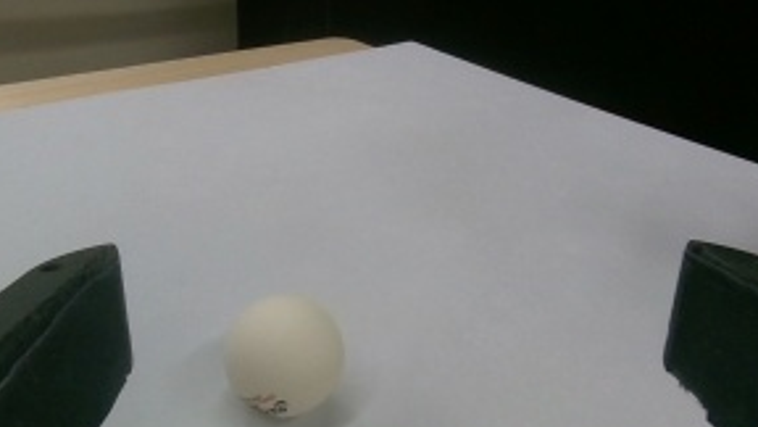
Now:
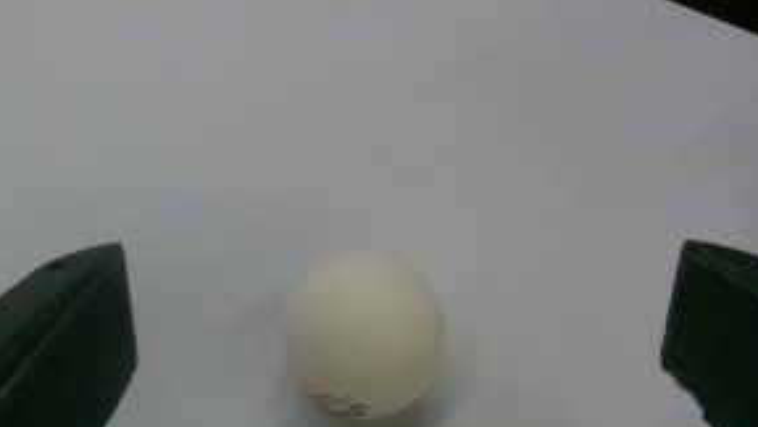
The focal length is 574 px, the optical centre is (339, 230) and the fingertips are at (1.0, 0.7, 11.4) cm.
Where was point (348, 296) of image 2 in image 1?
[269, 324]
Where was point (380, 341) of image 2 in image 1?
[293, 353]
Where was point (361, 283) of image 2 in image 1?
[279, 315]
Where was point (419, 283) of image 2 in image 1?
[326, 316]
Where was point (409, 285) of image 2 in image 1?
[318, 316]
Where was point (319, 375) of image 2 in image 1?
[251, 384]
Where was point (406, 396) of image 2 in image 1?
[318, 397]
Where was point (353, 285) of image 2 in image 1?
[273, 317]
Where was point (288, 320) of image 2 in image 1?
[227, 351]
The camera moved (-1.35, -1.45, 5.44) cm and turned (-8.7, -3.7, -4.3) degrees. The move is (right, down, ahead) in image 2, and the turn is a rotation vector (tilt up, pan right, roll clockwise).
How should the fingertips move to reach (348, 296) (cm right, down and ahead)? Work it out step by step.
Same point in image 1: (269, 324)
Lens distortion: small
Without the rotation = (269, 324) rotated by (8.7, 3.7, 4.3) degrees = (304, 232)
Shift in y = 232 - 296 = -64 px
Pixels from centre = 232 - 230 = 2 px
Depth = (focal length * move down - pixels from centre * move ahead) / shift = (574 * (-1.45) - 2 * 5.44) / (-64) = (-832.3 - 10.88) / (-64) = -843.18 / (-64) = 13.2 cm
Right of the camera = (x - centre x) * depth / focal length = (348 - 339) * 13.2 / 574 = 0.2 cm
Down from the camera = (y - centre y) * depth / focal length = (296 - 230) * 13.2 / 574 = 1.5 cm
From the fingertips = (right, down, depth) - fingertips = (0.2, 1.5, 13.2) - (1.0, 0.7, 11.4) = (-0.8, 0.8, 1.8) cm
Would closing now pinch that exact spot? no
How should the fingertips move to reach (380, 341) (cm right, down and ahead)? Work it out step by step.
Same point in image 1: (293, 353)
Lens distortion: small
Without the rotation = (293, 353) rotated by (8.7, 3.7, 4.3) degrees = (325, 262)
Shift in y = 262 - 341 = -79 px
Pixels from centre = 262 - 230 = 32 px
Depth = (focal length * move down - pixels from centre * move ahead) / shift = (574 * (-1.45) - 32 * 5.44) / (-79) = (-832.3 - 174.08) / (-79) = -1006.38 / (-79) = 12.7 cm
Right of the camera = (x - centre x) * depth / focal length = (380 - 339) * 12.7 / 574 = 0.9 cm
Down from the camera = (y - centre y) * depth / focal length = (341 - 230) * 12.7 / 574 = 2.5 cm
From the fingertips = (right, down, depth) - fingertips = (0.9, 2.5, 12.7) - (1.0, 0.7, 11.4) = (-0.1, 1.8, 1.3) cm
Would closing now pinch that exact spot? no
